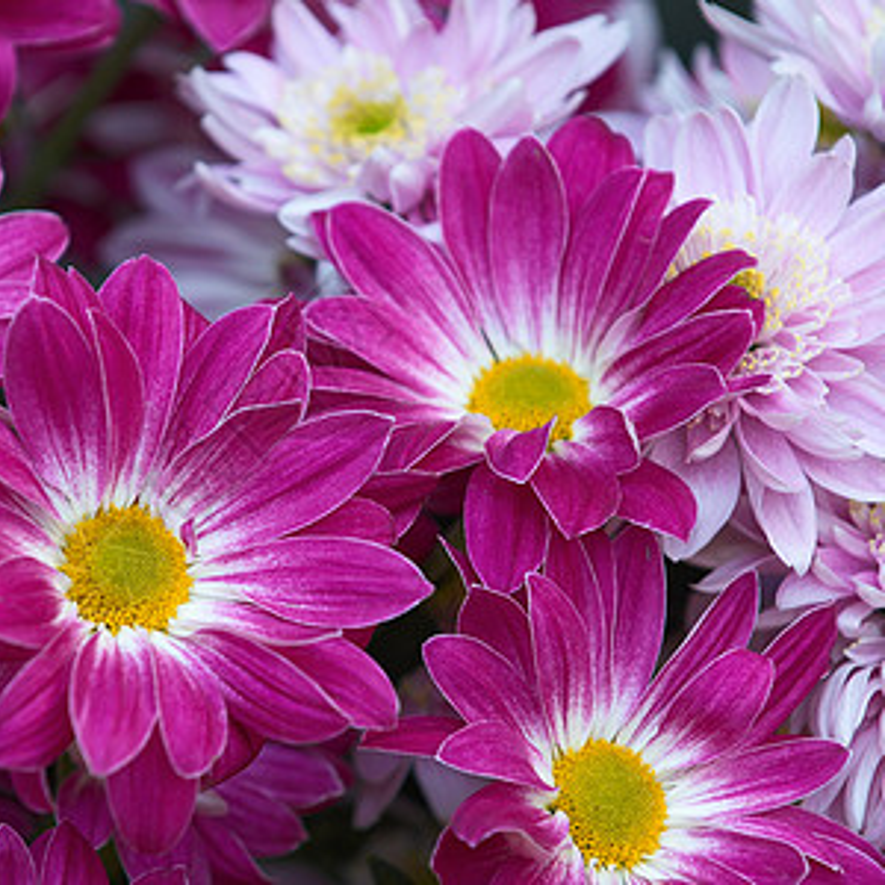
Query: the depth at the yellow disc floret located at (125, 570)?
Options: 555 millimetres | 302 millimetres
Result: 302 millimetres
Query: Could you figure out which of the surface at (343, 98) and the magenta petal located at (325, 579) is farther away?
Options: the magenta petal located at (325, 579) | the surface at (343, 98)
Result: the surface at (343, 98)
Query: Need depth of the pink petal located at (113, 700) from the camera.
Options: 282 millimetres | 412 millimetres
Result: 282 millimetres
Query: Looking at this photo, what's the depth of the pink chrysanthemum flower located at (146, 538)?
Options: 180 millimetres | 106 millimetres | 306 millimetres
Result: 306 millimetres
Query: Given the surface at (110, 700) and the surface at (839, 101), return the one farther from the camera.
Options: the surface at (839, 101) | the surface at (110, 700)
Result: the surface at (839, 101)
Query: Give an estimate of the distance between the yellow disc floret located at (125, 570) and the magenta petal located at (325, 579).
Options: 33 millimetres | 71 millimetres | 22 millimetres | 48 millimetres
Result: 22 millimetres
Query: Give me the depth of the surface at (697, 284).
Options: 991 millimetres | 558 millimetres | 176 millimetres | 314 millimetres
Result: 314 millimetres
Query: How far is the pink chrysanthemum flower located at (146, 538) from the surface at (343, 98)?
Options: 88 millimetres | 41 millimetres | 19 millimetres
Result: 88 millimetres
